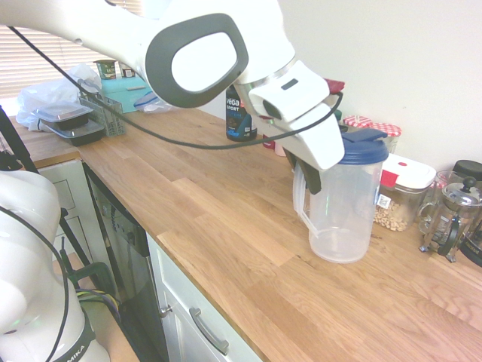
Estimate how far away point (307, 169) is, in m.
0.45
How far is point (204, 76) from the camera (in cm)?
30.1
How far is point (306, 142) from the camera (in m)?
0.34
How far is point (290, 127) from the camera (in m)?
0.34
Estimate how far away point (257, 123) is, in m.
0.50
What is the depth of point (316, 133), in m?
0.34
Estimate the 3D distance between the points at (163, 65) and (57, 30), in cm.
14.7
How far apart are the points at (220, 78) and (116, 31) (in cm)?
16.1
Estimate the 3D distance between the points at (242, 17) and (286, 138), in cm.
15.9
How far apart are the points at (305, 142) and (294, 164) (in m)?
0.14
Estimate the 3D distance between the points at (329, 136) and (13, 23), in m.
0.35
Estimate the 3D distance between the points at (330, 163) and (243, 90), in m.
0.14
